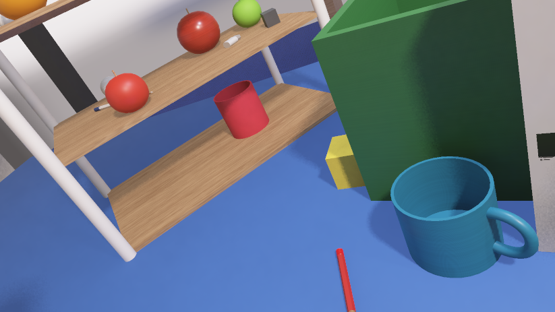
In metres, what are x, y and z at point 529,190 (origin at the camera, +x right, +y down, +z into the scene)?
(0.256, 0.035, 0.391)

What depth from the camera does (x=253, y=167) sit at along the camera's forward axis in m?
0.682

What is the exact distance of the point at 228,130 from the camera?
2.823 ft

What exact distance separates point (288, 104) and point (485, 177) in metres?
0.534

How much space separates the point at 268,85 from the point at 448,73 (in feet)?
2.308

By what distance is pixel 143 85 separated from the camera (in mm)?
583

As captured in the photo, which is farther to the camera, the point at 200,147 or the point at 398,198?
the point at 200,147

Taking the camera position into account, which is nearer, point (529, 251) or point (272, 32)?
point (529, 251)

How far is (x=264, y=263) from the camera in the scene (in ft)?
1.581

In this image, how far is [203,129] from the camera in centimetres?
95.1

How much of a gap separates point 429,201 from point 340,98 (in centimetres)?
14.9

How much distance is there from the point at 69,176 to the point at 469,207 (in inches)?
19.92

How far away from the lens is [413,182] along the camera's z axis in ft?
1.328

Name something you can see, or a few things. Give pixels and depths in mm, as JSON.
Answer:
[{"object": "mug", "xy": [460, 234], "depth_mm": 330}, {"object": "cube", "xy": [270, 17], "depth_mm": 707}]

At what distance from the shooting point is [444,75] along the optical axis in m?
0.355

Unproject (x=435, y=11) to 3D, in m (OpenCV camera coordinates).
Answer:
(0.133, -0.122, 0.325)

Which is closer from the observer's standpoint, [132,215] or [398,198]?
[398,198]

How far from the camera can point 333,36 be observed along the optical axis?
1.239ft
